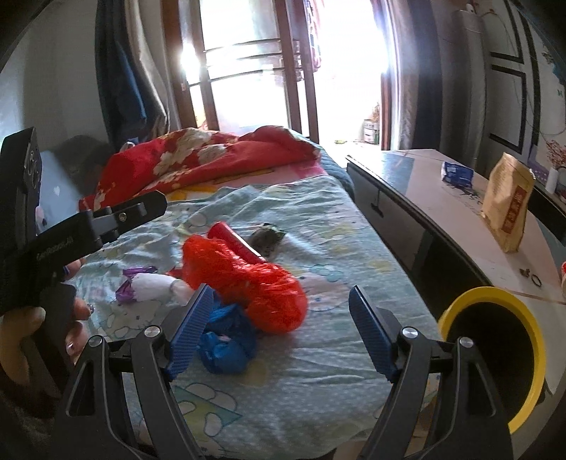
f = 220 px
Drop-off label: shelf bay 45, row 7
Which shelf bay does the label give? The label gives shelf bay 45.
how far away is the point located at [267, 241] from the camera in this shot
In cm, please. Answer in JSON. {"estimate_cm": 30.4}
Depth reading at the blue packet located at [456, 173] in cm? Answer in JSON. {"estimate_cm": 68.6}
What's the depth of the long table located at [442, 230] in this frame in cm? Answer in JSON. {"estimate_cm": 50.2}
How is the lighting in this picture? Strong daylight comes through the window at the back, which looks washed out.
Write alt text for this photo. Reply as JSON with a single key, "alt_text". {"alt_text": "A black gripper reaches toward crumpled red and blue items on a patterned surface, with a bright window behind and a yellow-rimmed container to the right."}
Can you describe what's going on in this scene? A black gripper is held over a surface covered in patterned fabric, where crumpled red, blue and white items lie in a loose pile. A red patterned cloth is heaped at the far end, near a bright window with curtains. On the right are a long tabletop with a tan packet on it and a round black container with a yellow rim.
